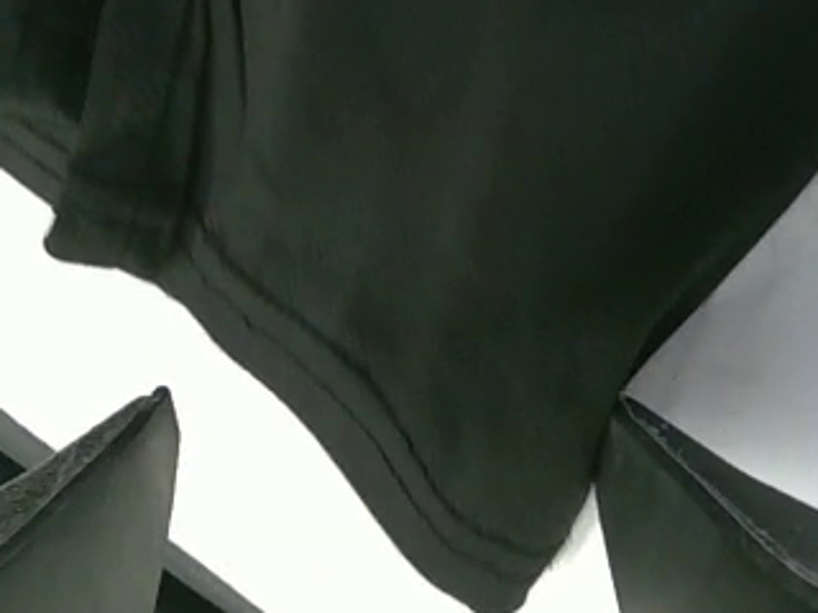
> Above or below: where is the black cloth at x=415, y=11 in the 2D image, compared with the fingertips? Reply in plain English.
The black cloth at x=415, y=11 appears above the fingertips in the 2D image.
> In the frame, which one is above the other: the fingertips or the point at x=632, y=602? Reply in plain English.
In the frame, the fingertips are above the point at x=632, y=602.
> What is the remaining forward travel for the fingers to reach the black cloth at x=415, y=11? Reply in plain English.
Along where the gripper points, the separation between its tips and the black cloth at x=415, y=11 is 0.039 m.
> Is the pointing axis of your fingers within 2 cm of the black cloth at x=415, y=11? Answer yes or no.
no
